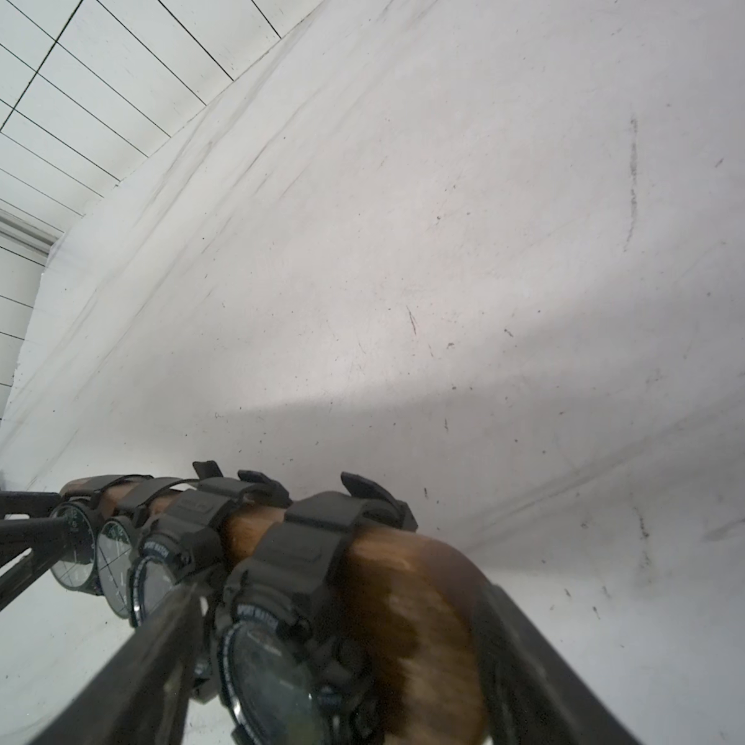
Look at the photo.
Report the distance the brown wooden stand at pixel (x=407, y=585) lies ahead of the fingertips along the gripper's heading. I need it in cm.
~1.0 cm
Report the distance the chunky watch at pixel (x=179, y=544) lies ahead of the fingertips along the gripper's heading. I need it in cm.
~3.8 cm
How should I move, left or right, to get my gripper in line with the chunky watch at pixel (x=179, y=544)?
Left
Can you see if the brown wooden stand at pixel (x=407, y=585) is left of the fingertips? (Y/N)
N
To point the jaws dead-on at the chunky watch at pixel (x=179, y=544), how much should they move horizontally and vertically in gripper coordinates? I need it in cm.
Left by 5.3 cm / down by 2.3 cm
